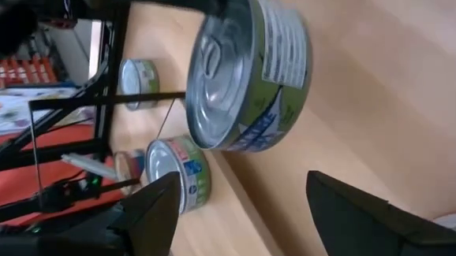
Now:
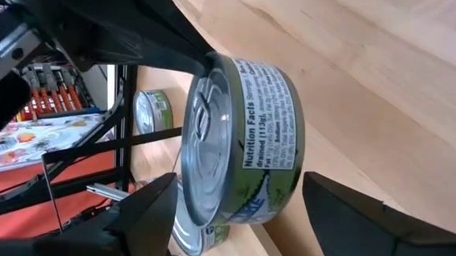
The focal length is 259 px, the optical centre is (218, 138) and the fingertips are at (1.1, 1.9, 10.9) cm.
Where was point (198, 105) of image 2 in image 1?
[207, 46]
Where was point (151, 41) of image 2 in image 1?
out of view
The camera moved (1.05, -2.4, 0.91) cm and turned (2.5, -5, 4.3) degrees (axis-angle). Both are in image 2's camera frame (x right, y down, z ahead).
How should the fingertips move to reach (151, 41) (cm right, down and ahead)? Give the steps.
In image 1: out of view, so can't triangulate
Estimated depth: about 13.0 cm
Right of the camera = (x - centre x) * depth / focal length = (151 - 218) * 13.0 / 259 = -3.4 cm
Down from the camera = (y - centre y) * depth / focal length = (41 - 138) * 13.0 / 259 = -4.9 cm
From the fingertips = (right, down, depth) - fingertips = (-3.4, -4.9, 13.0) - (1.1, 1.9, 10.9) = (-4.5, -6.8, 2.1) cm
Between the fingers? no
